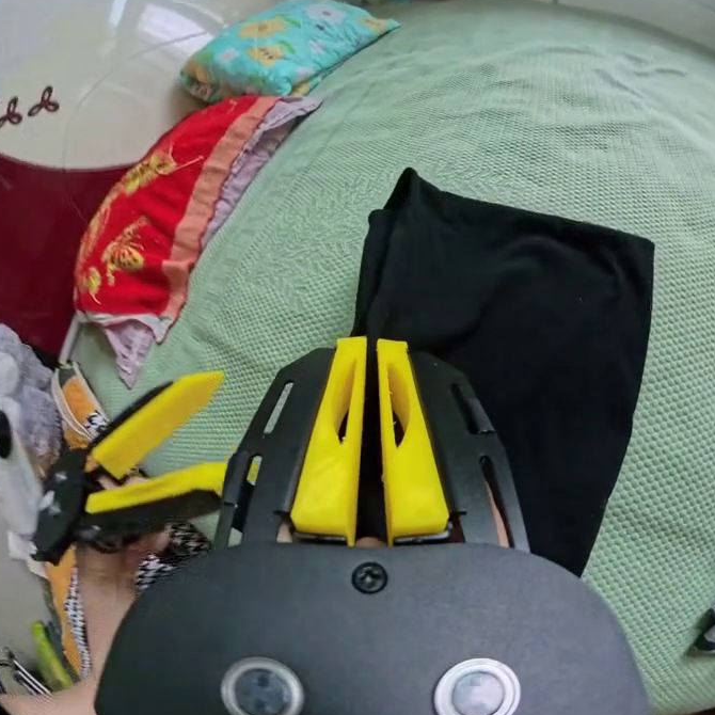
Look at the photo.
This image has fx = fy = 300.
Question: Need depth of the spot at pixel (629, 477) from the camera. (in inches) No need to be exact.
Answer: about 6 in

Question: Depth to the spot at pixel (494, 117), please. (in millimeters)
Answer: about 267 mm

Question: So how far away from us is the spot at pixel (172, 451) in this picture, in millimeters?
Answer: about 316 mm

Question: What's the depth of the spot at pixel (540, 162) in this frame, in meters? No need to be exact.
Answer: about 0.23 m

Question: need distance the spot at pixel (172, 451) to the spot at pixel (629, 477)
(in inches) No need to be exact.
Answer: about 18 in

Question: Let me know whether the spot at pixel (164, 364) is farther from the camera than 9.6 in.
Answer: yes

